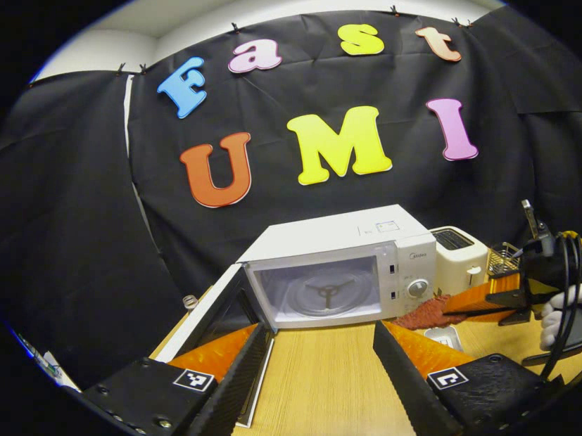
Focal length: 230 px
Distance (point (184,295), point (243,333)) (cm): 95.5
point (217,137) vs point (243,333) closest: point (243,333)
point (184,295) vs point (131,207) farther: point (184,295)
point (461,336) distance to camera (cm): 28.9
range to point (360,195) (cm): 75.6
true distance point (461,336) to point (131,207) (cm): 113.5
